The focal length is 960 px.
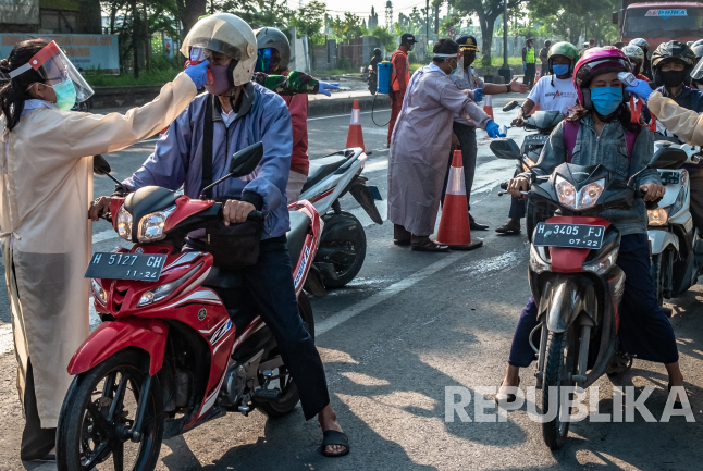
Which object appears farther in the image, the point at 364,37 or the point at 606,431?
the point at 364,37

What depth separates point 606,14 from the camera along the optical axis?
78.1 m

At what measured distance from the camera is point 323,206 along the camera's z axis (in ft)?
21.2

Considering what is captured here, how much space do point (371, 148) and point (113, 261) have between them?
12.2m

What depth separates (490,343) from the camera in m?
5.73

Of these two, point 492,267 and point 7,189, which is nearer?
point 7,189

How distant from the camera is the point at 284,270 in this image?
397 centimetres

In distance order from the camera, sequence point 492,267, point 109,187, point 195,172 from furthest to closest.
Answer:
point 109,187
point 492,267
point 195,172

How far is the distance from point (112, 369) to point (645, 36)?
2539 cm

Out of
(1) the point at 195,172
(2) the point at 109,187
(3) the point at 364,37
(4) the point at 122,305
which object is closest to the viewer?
(4) the point at 122,305

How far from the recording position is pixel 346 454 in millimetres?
4164

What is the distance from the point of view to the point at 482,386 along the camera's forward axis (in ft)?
16.4

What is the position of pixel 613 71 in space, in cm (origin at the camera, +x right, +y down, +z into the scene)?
(121, -76, 440)

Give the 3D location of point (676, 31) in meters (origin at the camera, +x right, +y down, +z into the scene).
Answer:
(8.97, -5.65, 26.28)

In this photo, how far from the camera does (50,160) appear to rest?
3.88 metres

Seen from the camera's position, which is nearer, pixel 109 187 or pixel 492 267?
pixel 492 267

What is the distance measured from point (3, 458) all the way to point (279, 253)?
4.90ft

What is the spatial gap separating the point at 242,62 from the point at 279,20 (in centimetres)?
2811

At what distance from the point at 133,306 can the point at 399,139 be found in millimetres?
5124

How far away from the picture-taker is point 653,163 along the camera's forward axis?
4.19m

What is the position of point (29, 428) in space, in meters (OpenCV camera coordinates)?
(-1.36, 0.82, 4.08)

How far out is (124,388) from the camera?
3596mm

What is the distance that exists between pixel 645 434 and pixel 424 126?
4277mm
